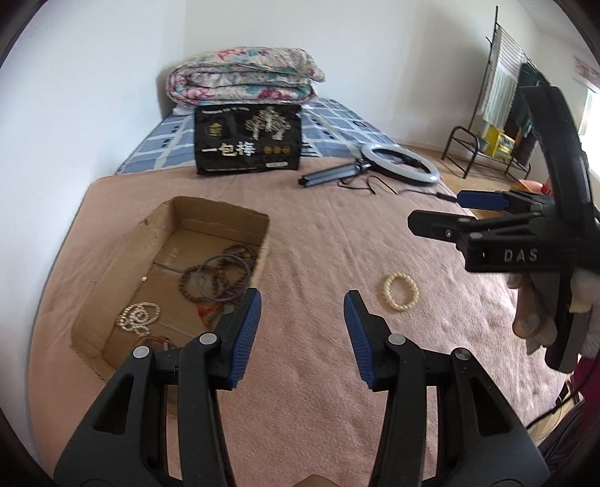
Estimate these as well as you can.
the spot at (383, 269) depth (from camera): 333 mm
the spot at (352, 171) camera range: 519 mm
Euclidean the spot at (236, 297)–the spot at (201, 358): 200 mm
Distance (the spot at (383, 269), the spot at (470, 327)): 177 mm
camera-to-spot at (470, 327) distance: 263 mm
